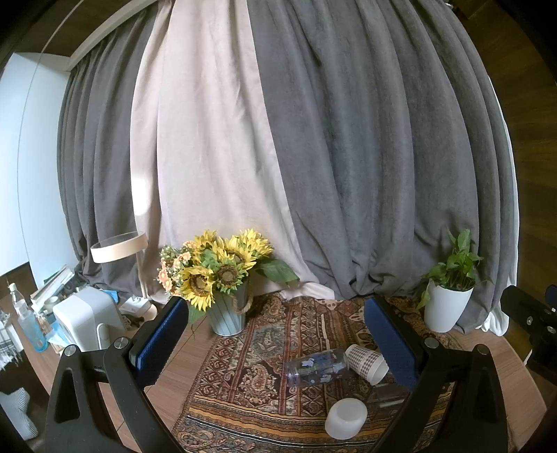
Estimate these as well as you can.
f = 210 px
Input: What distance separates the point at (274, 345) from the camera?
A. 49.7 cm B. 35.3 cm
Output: A
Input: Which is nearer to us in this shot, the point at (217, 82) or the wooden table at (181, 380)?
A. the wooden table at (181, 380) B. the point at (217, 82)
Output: A
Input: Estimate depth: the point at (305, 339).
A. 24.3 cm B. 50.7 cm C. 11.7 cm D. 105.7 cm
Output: B
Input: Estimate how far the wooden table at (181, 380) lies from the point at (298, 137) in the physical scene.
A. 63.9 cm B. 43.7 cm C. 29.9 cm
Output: A
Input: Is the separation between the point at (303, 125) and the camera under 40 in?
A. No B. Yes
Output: B
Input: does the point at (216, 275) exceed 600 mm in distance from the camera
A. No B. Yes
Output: A
